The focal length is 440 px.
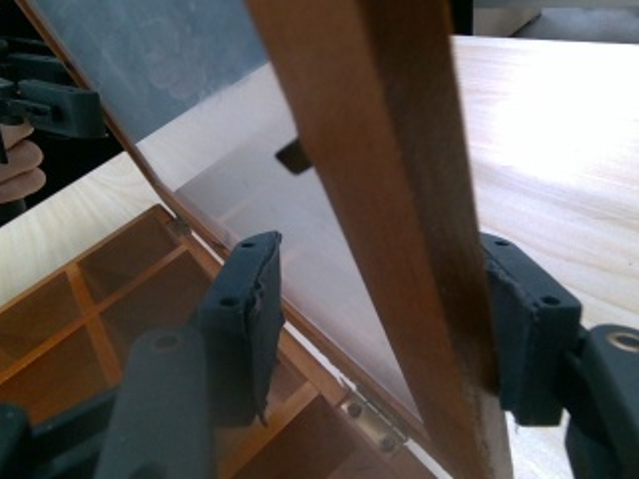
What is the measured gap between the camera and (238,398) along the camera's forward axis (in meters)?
0.08

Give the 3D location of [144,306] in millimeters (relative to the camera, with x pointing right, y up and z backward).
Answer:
(-94, -36, -238)

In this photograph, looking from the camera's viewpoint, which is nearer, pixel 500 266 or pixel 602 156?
pixel 500 266

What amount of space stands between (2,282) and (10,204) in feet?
0.45

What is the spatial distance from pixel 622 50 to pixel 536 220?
20.8 centimetres

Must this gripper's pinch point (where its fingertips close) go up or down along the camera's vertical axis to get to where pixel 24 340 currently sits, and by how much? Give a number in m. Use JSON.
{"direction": "down", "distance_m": 0.053}

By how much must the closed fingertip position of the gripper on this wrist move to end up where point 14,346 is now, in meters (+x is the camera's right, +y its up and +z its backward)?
(-0.189, -0.056, -0.145)

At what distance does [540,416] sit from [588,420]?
0.46 inches

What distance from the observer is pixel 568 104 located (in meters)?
0.31

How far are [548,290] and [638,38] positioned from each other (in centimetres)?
179.4

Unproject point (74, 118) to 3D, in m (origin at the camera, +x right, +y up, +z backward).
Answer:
(-0.119, 0.059, -0.214)

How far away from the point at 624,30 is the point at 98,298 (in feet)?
6.08

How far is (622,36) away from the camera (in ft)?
4.71

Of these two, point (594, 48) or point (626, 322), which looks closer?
point (626, 322)

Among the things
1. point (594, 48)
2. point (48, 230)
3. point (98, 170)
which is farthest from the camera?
point (98, 170)

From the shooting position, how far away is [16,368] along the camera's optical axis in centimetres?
21.6

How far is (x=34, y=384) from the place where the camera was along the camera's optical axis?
0.22 meters

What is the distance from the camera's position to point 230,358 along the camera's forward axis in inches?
2.83

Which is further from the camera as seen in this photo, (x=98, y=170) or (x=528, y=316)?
(x=98, y=170)

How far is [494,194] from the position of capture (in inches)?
10.64

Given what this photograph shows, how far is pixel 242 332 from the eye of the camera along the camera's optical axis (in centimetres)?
7.1

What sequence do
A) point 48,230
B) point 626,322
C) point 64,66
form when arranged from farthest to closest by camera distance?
point 48,230
point 64,66
point 626,322

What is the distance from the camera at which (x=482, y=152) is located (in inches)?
11.96

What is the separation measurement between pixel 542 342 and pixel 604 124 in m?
0.28

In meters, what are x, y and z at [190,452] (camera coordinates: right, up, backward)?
(-0.013, -0.022, -0.046)

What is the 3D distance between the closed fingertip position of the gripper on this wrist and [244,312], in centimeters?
4.8

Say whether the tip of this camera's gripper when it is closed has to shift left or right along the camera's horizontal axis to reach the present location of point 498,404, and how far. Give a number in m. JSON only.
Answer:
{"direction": "right", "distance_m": 0.022}
